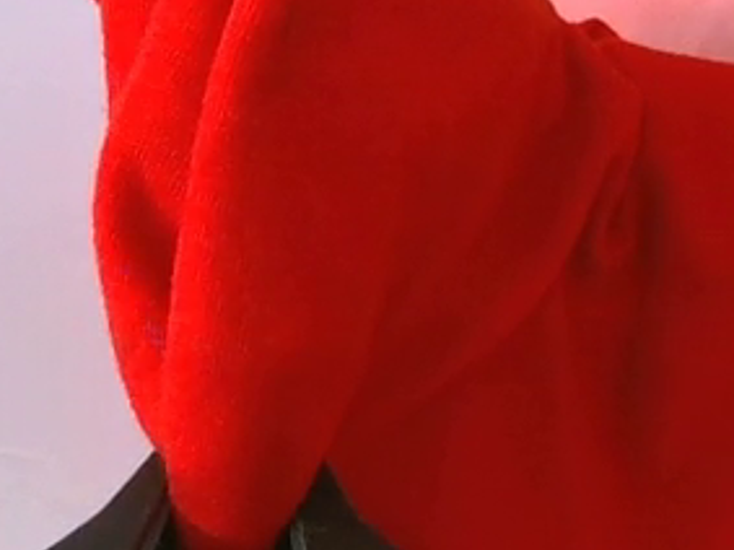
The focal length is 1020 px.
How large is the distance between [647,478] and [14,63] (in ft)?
0.665

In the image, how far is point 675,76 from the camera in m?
0.194

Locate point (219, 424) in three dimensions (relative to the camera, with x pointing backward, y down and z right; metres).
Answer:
(-0.102, 0.015, -0.015)

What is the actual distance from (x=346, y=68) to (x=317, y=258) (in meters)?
0.022

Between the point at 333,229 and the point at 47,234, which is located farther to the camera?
the point at 47,234

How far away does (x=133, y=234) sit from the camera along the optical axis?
0.387 feet

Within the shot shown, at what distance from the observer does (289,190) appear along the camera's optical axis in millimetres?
107

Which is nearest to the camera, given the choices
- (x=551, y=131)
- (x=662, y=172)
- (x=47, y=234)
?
(x=551, y=131)

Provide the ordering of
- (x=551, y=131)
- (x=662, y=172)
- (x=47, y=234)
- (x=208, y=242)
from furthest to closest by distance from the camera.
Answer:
(x=47, y=234) → (x=662, y=172) → (x=551, y=131) → (x=208, y=242)

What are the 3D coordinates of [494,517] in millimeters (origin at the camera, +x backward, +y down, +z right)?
(-162, 39, 20)

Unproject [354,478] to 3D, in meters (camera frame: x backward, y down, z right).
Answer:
(-0.142, 0.029, -0.002)

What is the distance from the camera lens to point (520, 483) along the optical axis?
0.548 ft

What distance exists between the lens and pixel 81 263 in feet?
1.013

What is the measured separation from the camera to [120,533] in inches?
3.95

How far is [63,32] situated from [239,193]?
0.211 metres

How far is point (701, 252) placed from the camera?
191 mm

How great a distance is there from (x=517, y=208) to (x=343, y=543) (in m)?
0.075

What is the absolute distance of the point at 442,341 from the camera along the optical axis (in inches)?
5.86

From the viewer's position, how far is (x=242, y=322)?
10.3 centimetres

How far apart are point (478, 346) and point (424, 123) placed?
0.144 feet

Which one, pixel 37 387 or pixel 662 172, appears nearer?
pixel 662 172

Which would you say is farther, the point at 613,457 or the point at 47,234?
the point at 47,234

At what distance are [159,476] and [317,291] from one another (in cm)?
3.2
